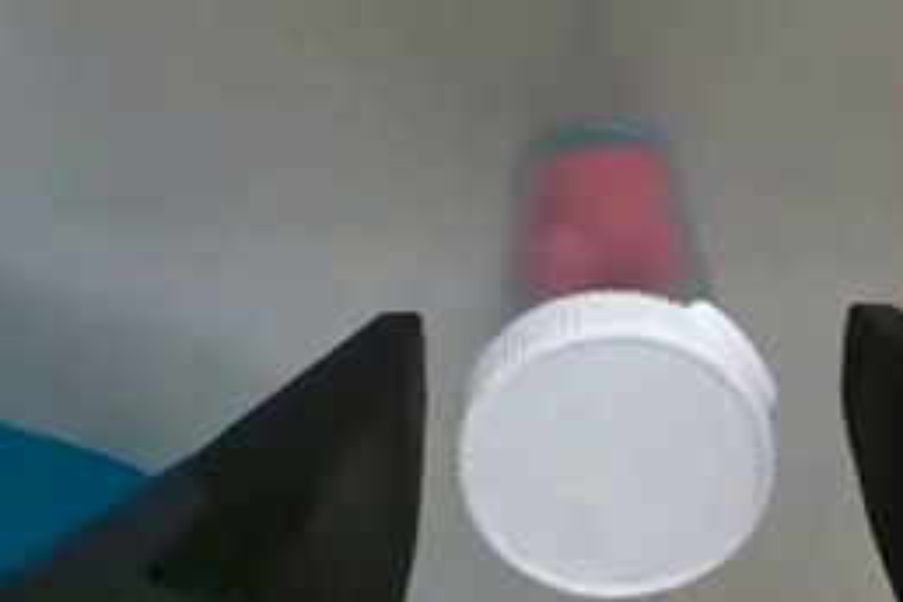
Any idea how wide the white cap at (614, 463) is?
1.1 inches.
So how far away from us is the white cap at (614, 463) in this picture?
3.9 inches.
